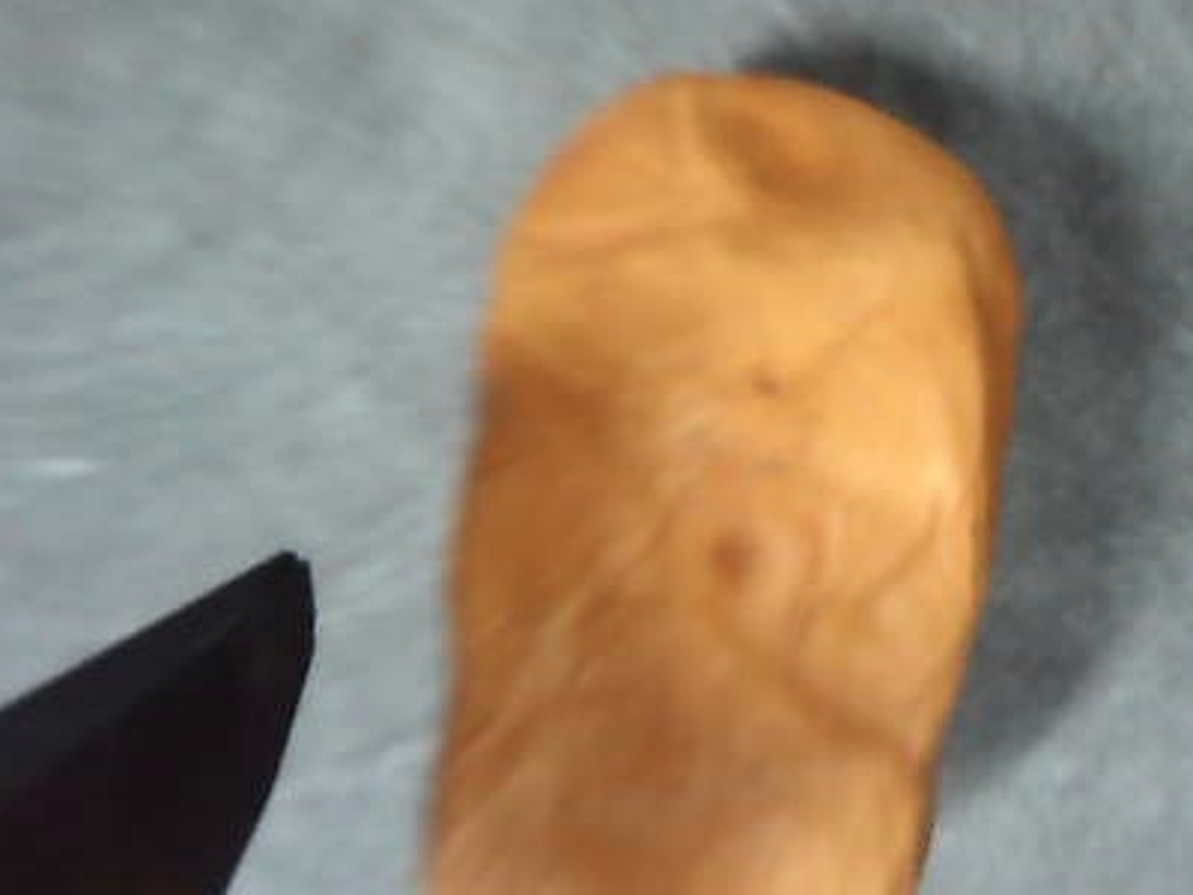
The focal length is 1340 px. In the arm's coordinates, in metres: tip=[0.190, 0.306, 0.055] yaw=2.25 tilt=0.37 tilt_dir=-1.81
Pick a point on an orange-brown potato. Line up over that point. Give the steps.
Orange-brown potato: at (729, 517)
Going straight down, the gripper lands at: (786, 593)
Offset right in the picture ≈ -0.005 m
Offset up in the picture ≈ 0.008 m
Picture right, in the arm's axes = (cos(yaw), sin(yaw)) = (cos(2.25), sin(2.25)) = (-0.628, 0.778)
Picture up, in the arm's axes = (-sin(yaw), cos(yaw)) = (-0.778, -0.628)
Move = offset right × picture right + offset up × picture up = -0.005 × (-0.628, 0.778) + 0.008 × (-0.778, -0.628) = (-0.003, -0.009) m
Goal = tip + move = (0.190, 0.306) + (-0.003, -0.009) = (0.187, 0.297) m
Distance to move = √((-0.003)² + (-0.009)²) = 0.009 m
Lined up to begin with (within 0.02 m)? 0.009 < 0.02, so yes
